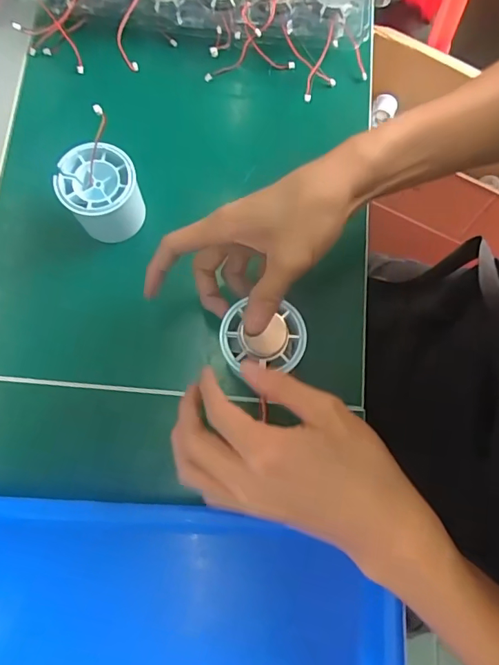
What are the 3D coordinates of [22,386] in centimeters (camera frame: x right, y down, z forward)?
(-16.7, 4.0, 34.6)

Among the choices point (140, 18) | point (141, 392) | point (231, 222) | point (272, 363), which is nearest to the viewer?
point (231, 222)

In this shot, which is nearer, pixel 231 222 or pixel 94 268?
pixel 231 222

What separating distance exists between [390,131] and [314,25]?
0.182 m

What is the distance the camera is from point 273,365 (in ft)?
0.998

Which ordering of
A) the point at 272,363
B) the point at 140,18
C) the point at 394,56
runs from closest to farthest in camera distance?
1. the point at 272,363
2. the point at 140,18
3. the point at 394,56

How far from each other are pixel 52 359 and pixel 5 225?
0.120 metres

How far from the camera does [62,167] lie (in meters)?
0.331

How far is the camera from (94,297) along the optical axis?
1.210 feet

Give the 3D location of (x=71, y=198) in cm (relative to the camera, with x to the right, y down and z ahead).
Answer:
(-12.4, -9.3, 32.7)

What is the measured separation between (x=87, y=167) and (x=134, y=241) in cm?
6.6

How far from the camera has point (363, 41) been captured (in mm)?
391

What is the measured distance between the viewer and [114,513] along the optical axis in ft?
0.989

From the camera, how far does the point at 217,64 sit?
1.328 feet

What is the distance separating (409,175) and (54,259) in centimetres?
26.5

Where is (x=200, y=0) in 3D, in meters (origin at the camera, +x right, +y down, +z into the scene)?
(-0.040, -0.271, 0.383)

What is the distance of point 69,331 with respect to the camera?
1.178 feet

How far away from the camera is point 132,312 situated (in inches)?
14.69

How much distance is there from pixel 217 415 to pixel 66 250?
20.4cm

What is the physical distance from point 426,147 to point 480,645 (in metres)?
0.267

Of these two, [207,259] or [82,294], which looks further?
[82,294]

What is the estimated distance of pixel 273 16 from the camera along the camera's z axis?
1.255ft

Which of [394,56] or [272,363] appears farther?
[394,56]
